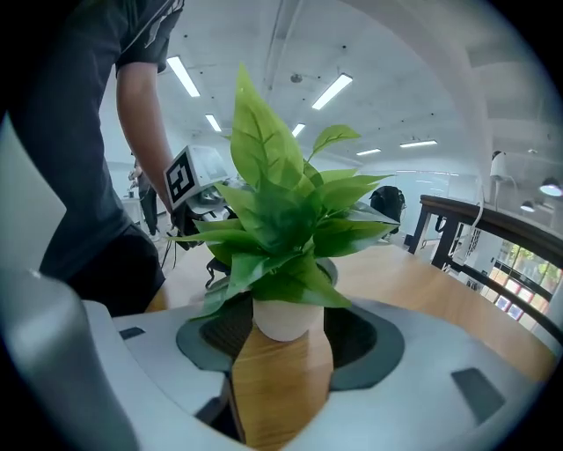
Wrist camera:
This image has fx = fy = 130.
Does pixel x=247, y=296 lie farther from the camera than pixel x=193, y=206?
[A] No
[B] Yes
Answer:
A
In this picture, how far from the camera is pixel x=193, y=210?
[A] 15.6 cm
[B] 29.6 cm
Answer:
A
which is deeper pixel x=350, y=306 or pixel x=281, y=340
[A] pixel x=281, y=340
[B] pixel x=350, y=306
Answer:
A
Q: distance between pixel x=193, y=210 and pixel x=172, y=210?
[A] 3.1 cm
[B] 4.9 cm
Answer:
B
